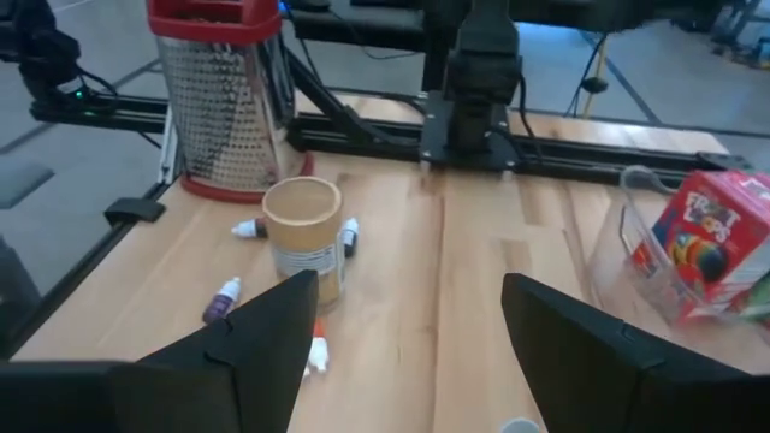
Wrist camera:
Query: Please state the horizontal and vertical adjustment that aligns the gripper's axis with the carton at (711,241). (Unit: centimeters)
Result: The in-plane displacement from the gripper axis to the carton at (711,241) amounts to 25.1 centimeters to the right and 6.9 centimeters down.
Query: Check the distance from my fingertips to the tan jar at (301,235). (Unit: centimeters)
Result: Around 18.5 centimeters, I'd say.
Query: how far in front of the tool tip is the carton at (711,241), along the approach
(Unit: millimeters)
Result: It's 186 millimeters.
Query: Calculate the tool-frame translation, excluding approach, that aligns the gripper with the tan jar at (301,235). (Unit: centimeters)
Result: In the gripper's own frame, pointing the fingers straight at the tan jar at (301,235) calls for a shift of 6.9 centimeters to the left and 5.5 centimeters down.
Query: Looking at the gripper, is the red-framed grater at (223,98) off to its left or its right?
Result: It's left for the red-framed grater at (223,98).
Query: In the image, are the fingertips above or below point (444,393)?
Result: The fingertips appear above point (444,393) in the image.
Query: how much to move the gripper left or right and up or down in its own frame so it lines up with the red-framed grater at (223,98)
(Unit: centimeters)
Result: Go 17.5 centimeters to the left and 3.1 centimeters up.
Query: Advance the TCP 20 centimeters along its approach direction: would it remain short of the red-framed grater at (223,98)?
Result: yes
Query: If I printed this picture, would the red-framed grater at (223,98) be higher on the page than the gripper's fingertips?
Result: Yes.
